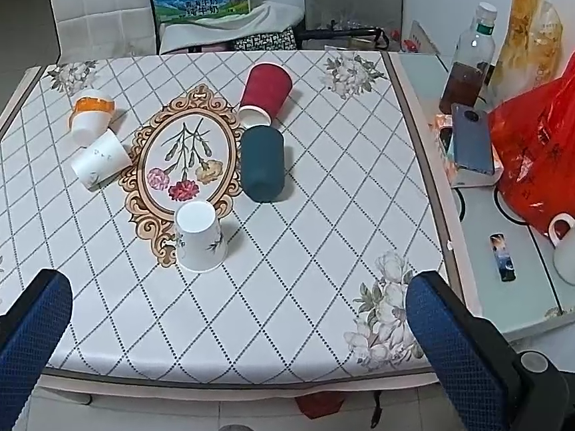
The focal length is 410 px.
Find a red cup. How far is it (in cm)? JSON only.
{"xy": [267, 87], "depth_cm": 78.6}
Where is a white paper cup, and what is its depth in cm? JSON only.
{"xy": [105, 159], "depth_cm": 66.9}
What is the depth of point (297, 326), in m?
0.525
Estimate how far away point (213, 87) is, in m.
0.876
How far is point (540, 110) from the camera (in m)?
0.575
